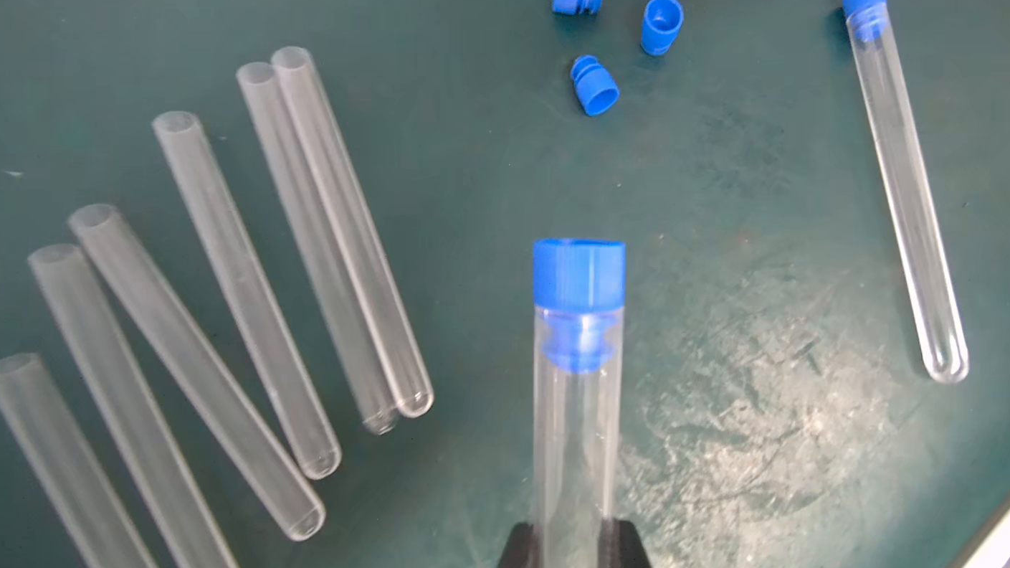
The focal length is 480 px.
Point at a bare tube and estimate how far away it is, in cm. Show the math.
Pixel: (69, 283)
Edges: (114, 441), (163, 417)
Size in pixels = √((163 - 114)² + (441 - 417)²) = 55 px
Physical size ≈ 2.0 cm
Depth = focal length × physical size / size in pixels = 480 × 2.0 / 55 = 17.5 cm
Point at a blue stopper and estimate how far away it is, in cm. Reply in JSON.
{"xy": [661, 26], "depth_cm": 20.3}
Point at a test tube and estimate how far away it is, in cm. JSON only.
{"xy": [866, 5], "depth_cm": 20.4}
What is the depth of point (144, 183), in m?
0.20
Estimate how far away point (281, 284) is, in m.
0.20
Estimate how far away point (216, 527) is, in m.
0.18
